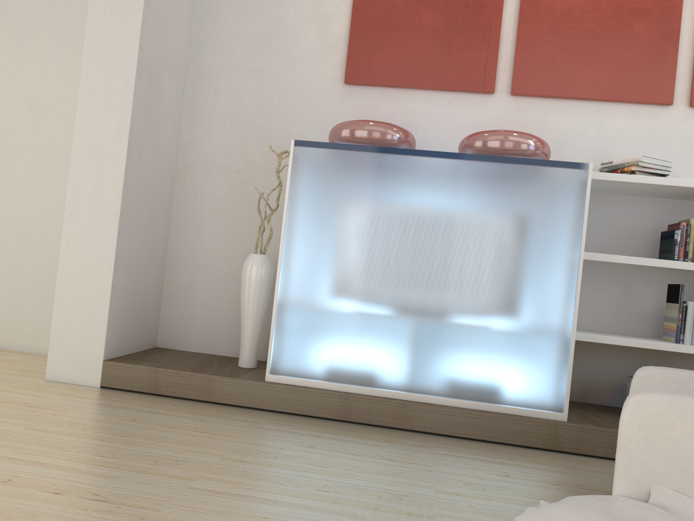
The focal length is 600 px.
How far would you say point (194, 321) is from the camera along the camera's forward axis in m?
4.21

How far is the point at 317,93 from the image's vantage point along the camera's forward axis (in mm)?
4143

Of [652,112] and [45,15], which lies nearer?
[652,112]

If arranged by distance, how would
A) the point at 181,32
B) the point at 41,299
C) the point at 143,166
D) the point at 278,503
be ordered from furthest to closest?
the point at 41,299
the point at 181,32
the point at 143,166
the point at 278,503

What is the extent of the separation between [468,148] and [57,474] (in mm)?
2629

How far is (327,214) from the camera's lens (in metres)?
3.42

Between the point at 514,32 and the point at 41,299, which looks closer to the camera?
the point at 514,32

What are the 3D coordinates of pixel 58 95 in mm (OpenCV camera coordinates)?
(-2116, -1206, 4411)

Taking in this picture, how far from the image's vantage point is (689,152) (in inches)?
150

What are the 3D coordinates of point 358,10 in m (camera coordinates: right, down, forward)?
(0.08, -1.70, 4.09)

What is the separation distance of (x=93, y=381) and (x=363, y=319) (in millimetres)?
1637

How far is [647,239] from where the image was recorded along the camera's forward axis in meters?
3.83

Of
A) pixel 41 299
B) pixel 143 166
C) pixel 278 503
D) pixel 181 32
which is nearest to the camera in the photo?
pixel 278 503

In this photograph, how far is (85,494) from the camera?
2.02 metres

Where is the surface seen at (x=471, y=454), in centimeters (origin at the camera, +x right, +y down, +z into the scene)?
(62, 96, 298)

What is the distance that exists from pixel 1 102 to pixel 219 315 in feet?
7.58

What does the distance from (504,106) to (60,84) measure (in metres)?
3.19

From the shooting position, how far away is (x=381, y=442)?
3026 mm

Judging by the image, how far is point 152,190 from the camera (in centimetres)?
392

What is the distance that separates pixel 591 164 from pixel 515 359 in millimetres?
1127

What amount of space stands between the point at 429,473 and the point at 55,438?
1.61 metres

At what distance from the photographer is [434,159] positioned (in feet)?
11.0

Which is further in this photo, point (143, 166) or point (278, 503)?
point (143, 166)
